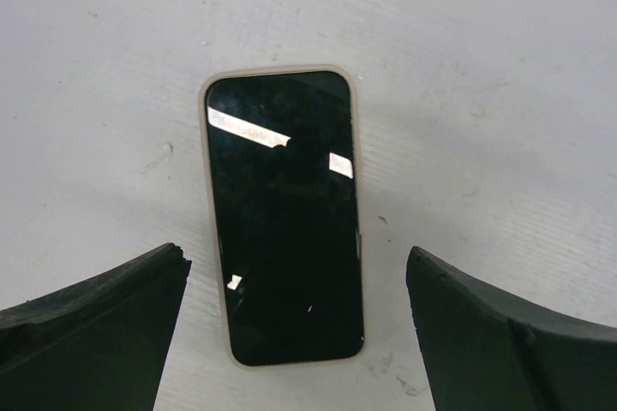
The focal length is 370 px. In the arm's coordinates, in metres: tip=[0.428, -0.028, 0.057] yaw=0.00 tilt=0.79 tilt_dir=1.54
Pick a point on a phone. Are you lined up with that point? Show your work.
Phone: at (278, 136)
Spot straight below the gripper: (293, 237)
Error right in the image ~ -0.007 m
Error up in the image ~ 0.049 m
Image right, in the arm's axes = (cos(yaw), sin(yaw)) = (cos(0.00), sin(0.00)) = (1.000, 0.000)
Image up, in the arm's axes = (-sin(yaw), cos(yaw)) = (0.000, 1.000)
Move = error right * image right + error up * image up = -0.007 * (1.000, 0.000) + 0.049 * (0.000, 1.000) = (-0.007, 0.049) m
Goal = tip + move = (0.428, -0.028) + (-0.007, 0.049) = (0.421, 0.021) m
Distance to move = sqrt((-0.007)**2 + 0.049**2) = 0.049 m
Lined up (within 0.02 m)? 0.049 >= 0.02, so no
